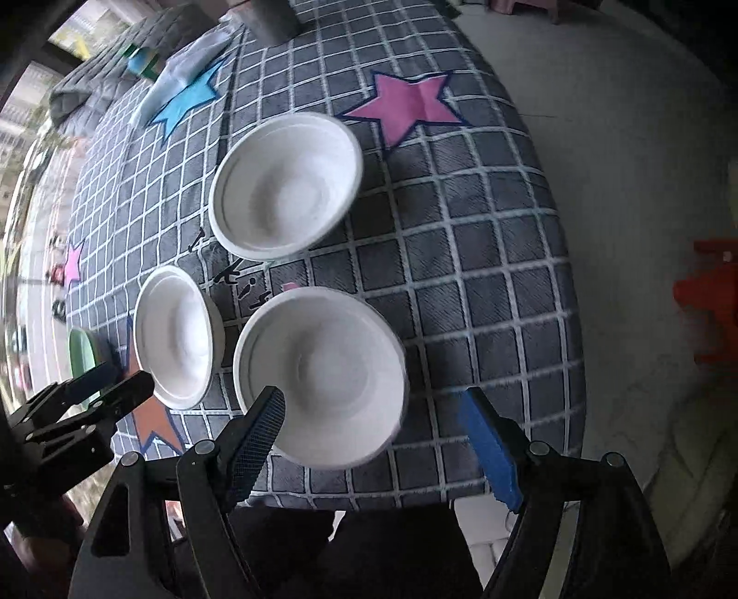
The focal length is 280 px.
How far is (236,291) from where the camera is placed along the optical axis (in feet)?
0.709

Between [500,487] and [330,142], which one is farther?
[330,142]

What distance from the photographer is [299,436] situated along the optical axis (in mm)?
182

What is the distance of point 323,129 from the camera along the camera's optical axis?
6.73 inches

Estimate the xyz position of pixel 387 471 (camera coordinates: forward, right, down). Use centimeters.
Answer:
(19.4, 1.2, 12.0)

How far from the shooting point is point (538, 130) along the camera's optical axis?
64.1cm

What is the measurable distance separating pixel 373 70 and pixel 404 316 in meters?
0.235

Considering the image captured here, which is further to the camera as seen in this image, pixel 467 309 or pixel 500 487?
pixel 467 309

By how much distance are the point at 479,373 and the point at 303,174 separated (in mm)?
202

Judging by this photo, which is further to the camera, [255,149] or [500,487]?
[255,149]

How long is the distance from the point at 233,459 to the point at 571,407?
22.0 centimetres

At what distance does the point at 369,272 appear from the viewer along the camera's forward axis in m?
0.200

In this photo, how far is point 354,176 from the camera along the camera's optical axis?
16.4 centimetres

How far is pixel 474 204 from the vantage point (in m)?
0.183

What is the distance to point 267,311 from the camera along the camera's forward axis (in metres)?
0.169

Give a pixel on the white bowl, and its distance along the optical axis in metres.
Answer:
[286, 187], 0.206 metres

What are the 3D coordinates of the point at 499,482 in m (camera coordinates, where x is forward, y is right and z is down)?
(0.069, 0.038, 0.051)

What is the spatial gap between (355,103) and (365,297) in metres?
0.174
